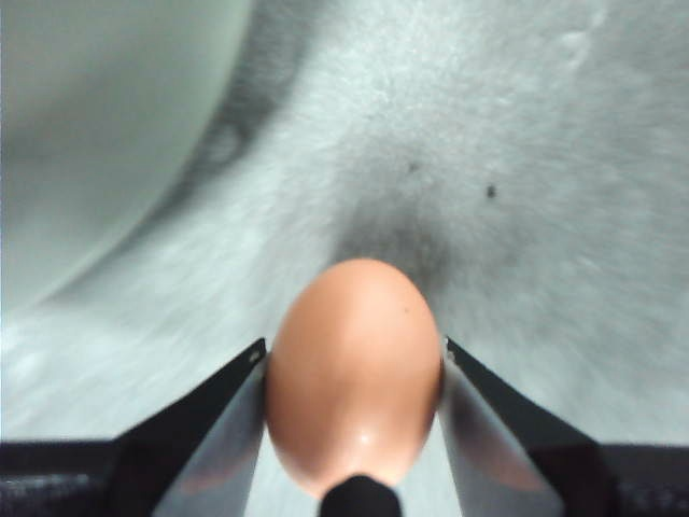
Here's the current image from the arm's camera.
Q1. At which pixel can you see an egg, and how far away, in m?
A1. (354,377), 0.098 m

Q2. How far off is the point at (254,182) from whoever took this picture?
A2. 0.156 m.

Q3. what is distance of the point at (197,293) to the camera
A3. 0.160 m.

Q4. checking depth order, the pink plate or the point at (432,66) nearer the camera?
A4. Not in the image.

